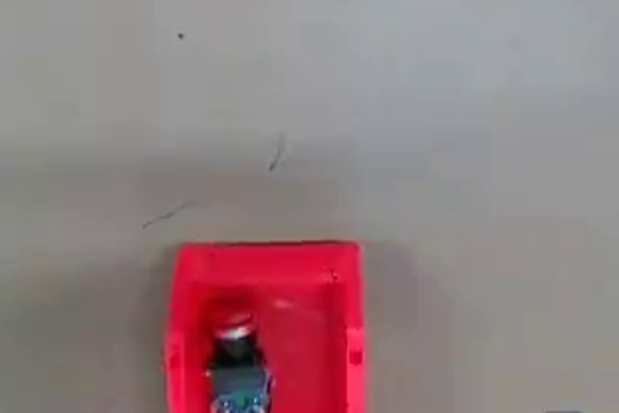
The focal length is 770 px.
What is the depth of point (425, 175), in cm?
51.2
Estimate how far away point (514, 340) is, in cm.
52.5
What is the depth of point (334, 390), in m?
0.507
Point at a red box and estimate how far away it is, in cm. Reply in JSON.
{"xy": [266, 398], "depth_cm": 48.7}
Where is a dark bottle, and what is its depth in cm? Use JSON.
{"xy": [235, 362], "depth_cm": 47.8}
